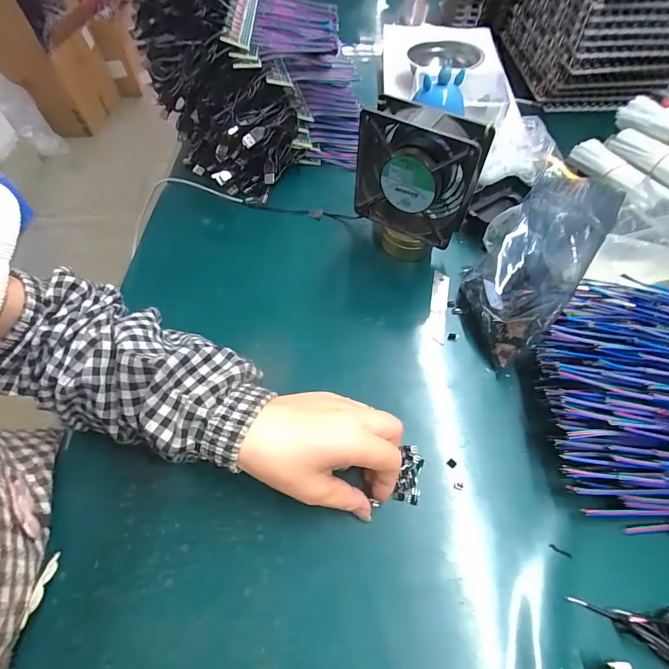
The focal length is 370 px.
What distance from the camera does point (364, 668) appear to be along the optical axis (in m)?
0.245

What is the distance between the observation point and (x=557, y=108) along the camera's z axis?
24.52 inches

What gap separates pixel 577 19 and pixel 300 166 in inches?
17.44

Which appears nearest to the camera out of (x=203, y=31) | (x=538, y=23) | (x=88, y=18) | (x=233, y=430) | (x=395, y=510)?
(x=233, y=430)

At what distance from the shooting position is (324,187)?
541 millimetres

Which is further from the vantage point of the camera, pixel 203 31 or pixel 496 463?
pixel 203 31

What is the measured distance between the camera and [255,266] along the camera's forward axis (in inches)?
20.43

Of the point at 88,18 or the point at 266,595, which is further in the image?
the point at 88,18

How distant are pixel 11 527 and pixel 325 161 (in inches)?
20.73

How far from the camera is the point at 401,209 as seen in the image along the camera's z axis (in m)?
0.406

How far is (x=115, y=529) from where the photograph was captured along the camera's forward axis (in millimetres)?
287

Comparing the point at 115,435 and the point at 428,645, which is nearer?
the point at 428,645

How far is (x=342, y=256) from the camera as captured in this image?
48.4 centimetres

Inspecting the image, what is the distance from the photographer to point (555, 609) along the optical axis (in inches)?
10.17

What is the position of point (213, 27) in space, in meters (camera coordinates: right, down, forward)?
(-0.137, -0.347, 0.421)

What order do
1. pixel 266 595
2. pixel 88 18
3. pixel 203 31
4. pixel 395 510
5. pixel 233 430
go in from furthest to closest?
pixel 88 18 > pixel 203 31 > pixel 395 510 > pixel 266 595 > pixel 233 430

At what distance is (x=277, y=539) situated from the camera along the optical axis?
0.939 ft

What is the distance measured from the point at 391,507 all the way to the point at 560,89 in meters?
0.680

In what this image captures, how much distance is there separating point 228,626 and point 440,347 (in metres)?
0.288

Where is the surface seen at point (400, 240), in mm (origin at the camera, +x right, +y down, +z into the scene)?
(76, -108, 427)

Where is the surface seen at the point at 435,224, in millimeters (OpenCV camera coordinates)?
(110, -119, 406)

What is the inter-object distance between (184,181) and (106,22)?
214.3 cm

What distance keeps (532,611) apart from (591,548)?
0.069 metres
